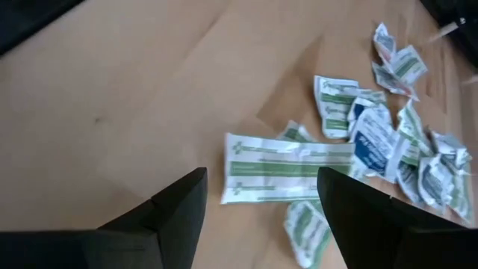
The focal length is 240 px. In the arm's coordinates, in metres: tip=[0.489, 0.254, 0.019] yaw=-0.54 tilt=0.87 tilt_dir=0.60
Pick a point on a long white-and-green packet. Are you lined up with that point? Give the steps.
Long white-and-green packet: pixel (287, 168)
Spot straight below the gripper: (244, 184)
Offset right in the image ≈ 0.029 m
Offset up in the image ≈ 0.013 m
Image right, in the arm's axes = (cos(yaw), sin(yaw)) = (cos(-0.54), sin(-0.54)) = (0.858, -0.514)
Image up, in the arm's axes = (-sin(yaw), cos(yaw)) = (0.514, 0.858)
Move = offset right × image right + offset up × image up = 0.029 × (0.858, -0.514) + 0.013 × (0.514, 0.858) = (0.032, -0.004) m
Target = tip + move = (0.489, 0.254) + (0.032, -0.004) = (0.521, 0.250) m
Distance to move = √(0.032² + (-0.004)²) = 0.032 m
Lined up (within 0.02 m)? 0.032 ≥ 0.02, so no
